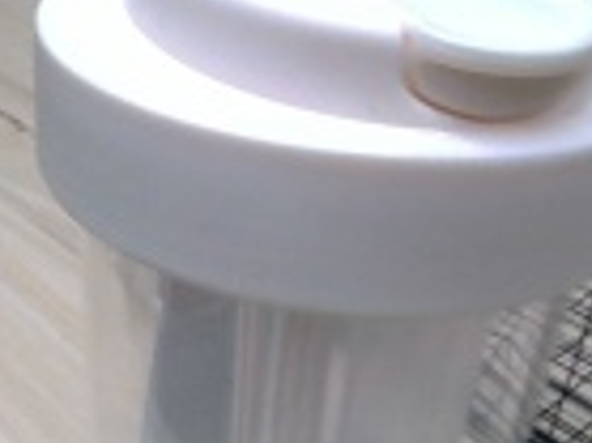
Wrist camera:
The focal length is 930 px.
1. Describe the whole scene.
A clear container with a thick white lid fills most of the view, seen close up and slightly blurred. Behind it on the left is a pale surface with a light wood-like grain. At the lower right there is a black mesh or grid pattern.
2. How far away does the point at (x=176, y=330) sit from the point where this was shot, in mm? Just the number.
114
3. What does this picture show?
A blurry close-up of a see-through container with a white lid, with a pale surface and a dark grid pattern behind it.
4. How far back from the lens is the jar at (x=313, y=440), in mm? Just the number.
116
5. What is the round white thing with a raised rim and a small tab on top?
A plastic lid
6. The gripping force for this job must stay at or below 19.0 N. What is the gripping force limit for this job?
19.0 N
